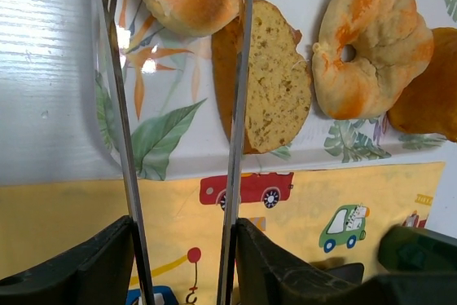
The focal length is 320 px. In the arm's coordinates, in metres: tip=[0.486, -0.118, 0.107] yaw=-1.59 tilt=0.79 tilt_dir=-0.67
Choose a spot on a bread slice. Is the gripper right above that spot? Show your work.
Bread slice: pixel (279, 86)
Where the gripper would land: (123, 182)
Gap right in the image ≈ 0.110 m
Gap up in the image ≈ 0.064 m
Image right, in the arm's axes = (cos(yaw), sin(yaw)) = (cos(-1.59), sin(-1.59)) = (-0.019, -1.000)
Image up, in the arm's axes = (-sin(yaw), cos(yaw)) = (1.000, -0.019)
Move = gap right × image right + gap up × image up = 0.110 × (-0.019, -1.000) + 0.064 × (1.000, -0.019) = (0.062, -0.111) m
New position = tip + move = (0.486, -0.118) + (0.062, -0.111) = (0.548, -0.229) m
Length of the move = √(0.062² + (-0.111)²) = 0.127 m
Lined up (within 0.02 m)? 0.127 ≥ 0.02, so no
